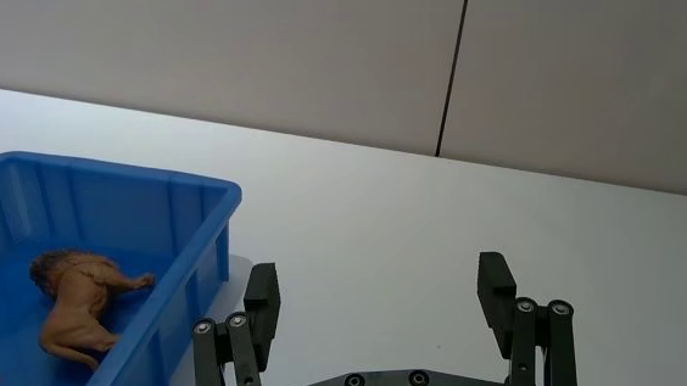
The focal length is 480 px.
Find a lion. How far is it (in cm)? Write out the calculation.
Location: (81, 301)
Edge pixels: (59, 357), (99, 256)
Apparent size = √((99 − 59)² + (357 − 256)²) = 109 px
Real size ≈ 6.6 cm
Depth = focal length × real size ÷ apparent size = 480 × 6.6 ÷ 109 = 29.1 cm
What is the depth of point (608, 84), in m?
0.52
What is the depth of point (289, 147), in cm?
56.1
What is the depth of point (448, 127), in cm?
57.3
